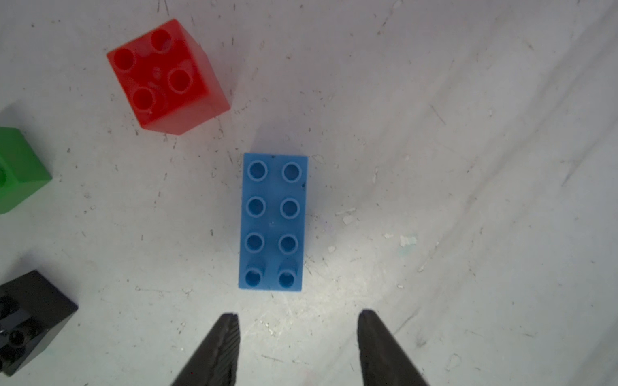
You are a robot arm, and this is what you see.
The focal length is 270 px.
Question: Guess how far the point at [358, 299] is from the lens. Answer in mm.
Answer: Somewhere near 164 millimetres.

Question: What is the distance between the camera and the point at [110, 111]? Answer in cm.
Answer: 14.3 centimetres from the camera.

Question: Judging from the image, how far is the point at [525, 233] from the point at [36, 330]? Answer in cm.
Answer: Best guess: 26.7 centimetres.

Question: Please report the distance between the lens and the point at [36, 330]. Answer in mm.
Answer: About 136 millimetres.

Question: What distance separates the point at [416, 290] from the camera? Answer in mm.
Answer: 166 millimetres, roughly.

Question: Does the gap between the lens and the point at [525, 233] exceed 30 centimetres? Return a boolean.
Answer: False

